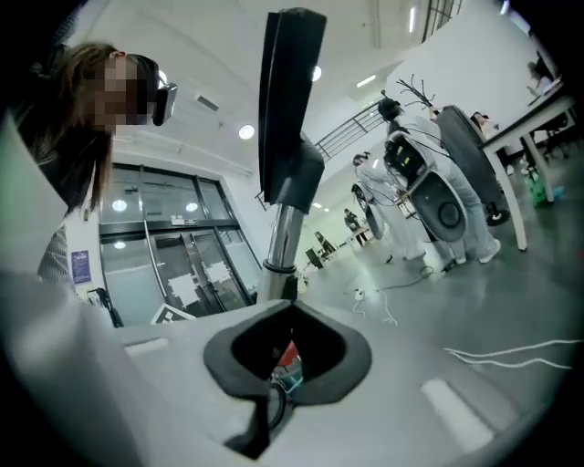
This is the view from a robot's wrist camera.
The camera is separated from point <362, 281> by 184 centimetres.
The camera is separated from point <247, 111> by 357 centimetres.
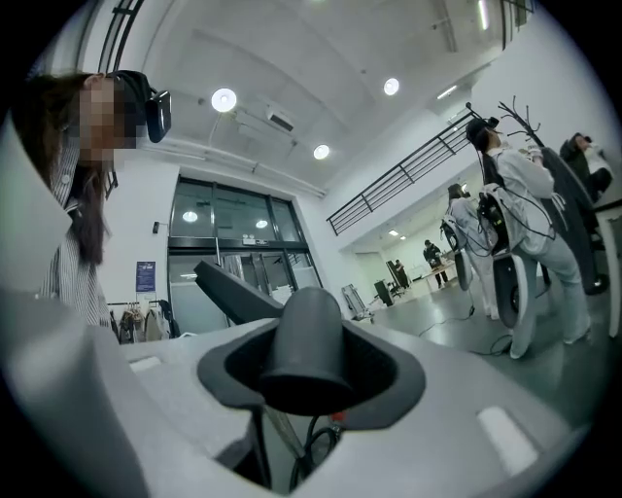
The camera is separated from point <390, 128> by 400 centimetres.
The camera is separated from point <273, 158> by 424 centimetres.
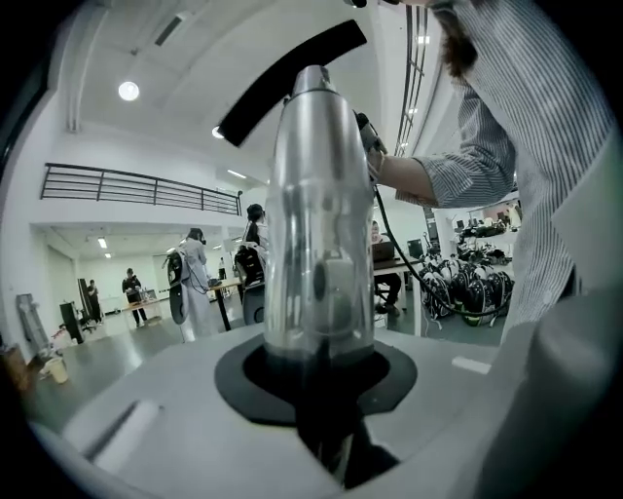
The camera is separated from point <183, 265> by 132 centimetres.
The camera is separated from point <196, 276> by 143 centimetres.
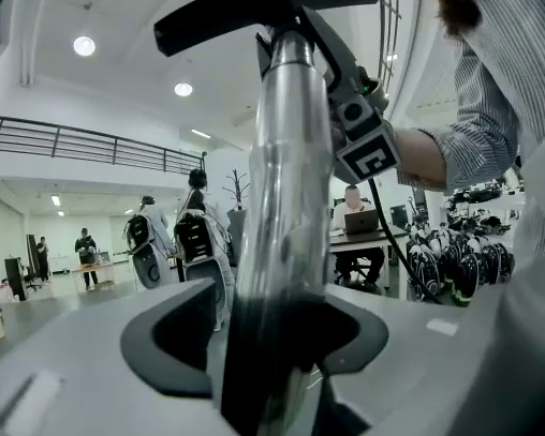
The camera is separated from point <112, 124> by 266 centimetres.
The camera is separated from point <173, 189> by 439 centimetres.
